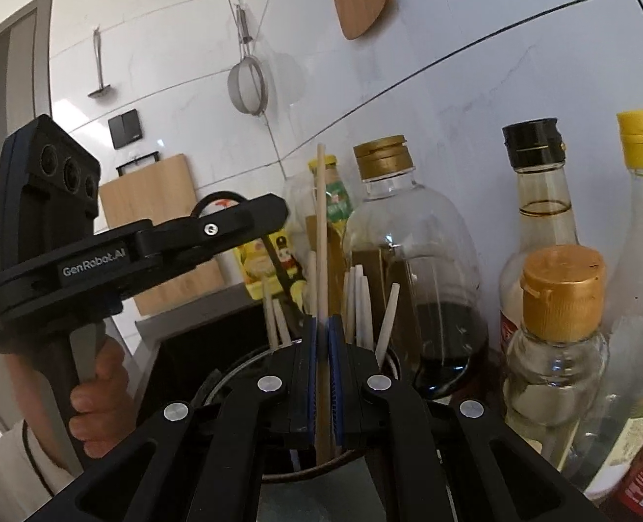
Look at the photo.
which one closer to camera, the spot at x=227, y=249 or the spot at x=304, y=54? the spot at x=227, y=249
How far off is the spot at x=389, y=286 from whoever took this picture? about 0.160 metres
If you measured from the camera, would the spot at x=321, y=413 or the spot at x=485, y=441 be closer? the spot at x=485, y=441
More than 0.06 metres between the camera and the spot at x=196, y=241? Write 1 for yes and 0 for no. 1
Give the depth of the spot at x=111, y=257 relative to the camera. about 0.091 metres
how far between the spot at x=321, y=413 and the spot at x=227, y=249 about 0.086 metres
